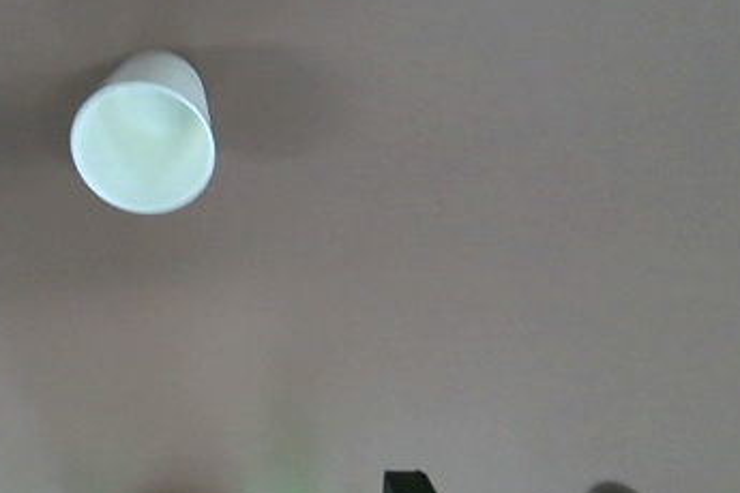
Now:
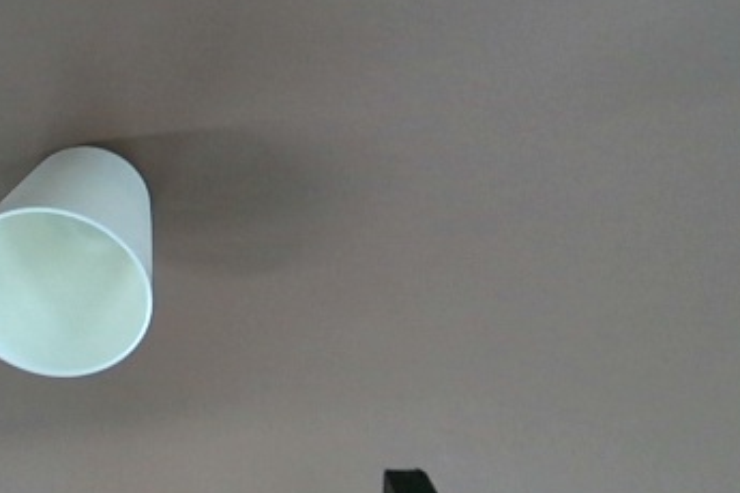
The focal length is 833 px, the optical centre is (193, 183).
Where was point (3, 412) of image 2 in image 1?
[70, 262]
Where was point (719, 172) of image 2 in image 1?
[620, 98]
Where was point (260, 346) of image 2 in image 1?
[275, 216]
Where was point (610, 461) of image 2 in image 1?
[531, 322]
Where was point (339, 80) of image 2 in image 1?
[351, 12]
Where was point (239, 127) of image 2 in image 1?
[274, 43]
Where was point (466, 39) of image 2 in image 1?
out of view
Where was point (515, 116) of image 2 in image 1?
[476, 47]
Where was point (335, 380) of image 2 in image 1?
[330, 246]
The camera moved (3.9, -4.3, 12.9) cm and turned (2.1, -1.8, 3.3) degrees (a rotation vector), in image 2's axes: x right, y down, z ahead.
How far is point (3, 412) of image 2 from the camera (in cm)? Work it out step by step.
In image 1: (70, 262)
Lens distortion: small
Corrected for the turn = (70, 262) rotated by (-2.1, 1.8, -3.3) degrees = (102, 299)
Parallax in y = 299 - 412 = -113 px
Pixels from centre = 299 - 183 = 116 px
Depth = (focal length * move down - pixels from centre * move ahead) / parallax = (833 * (-4.3) - 116 * 12.9) / (-113) = (-3581.9 - 1496.4) / (-113) = -5078.3 / (-113) = 44.9 cm
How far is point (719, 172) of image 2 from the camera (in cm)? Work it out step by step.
In image 1: (620, 98)
Lens distortion: small
Corrected for the turn = (620, 98) rotated by (-2.1, 1.8, -3.3) degrees = (647, 102)
Parallax in x = 647 - 719 = -72 px
Pixels from centre = 647 - 193 = 454 px
Depth = (focal length * move right - pixels from centre * move ahead) / parallax = (833 * 3.9 - 454 * 12.9) / (-72) = (3248.7 - 5856.6) / (-72) = -2607.9 / (-72) = 36.2 cm
